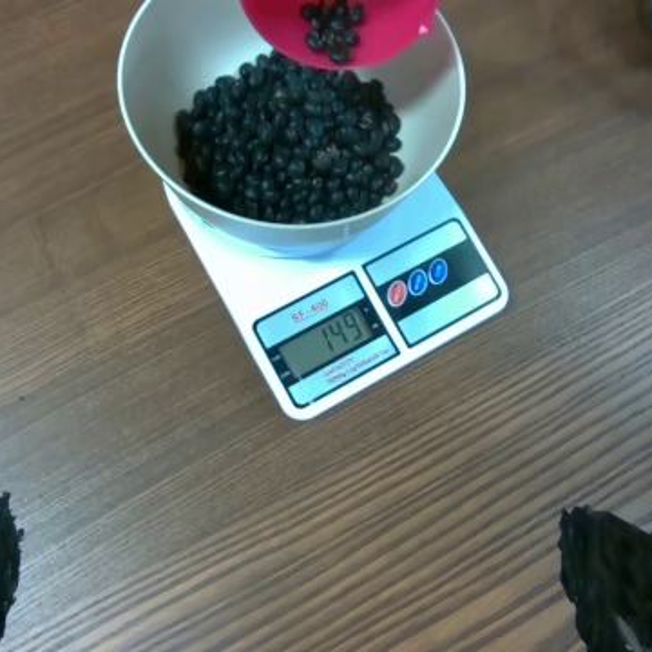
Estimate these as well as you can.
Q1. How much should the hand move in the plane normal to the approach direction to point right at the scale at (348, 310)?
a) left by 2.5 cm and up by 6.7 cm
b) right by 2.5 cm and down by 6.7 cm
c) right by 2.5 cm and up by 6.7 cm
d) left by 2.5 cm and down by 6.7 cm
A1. b) right by 2.5 cm and down by 6.7 cm

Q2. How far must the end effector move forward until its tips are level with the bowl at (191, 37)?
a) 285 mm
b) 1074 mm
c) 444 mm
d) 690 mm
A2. a) 285 mm

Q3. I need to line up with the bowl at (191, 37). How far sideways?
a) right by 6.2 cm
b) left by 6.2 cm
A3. b) left by 6.2 cm

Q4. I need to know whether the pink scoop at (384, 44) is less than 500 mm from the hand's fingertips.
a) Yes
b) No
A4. a) Yes

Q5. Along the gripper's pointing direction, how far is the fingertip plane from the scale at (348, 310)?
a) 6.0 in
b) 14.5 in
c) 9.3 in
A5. c) 9.3 in

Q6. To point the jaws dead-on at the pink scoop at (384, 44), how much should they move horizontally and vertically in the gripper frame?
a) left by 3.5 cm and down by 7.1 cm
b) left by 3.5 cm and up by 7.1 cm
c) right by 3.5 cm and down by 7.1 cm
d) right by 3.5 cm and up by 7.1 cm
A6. d) right by 3.5 cm and up by 7.1 cm

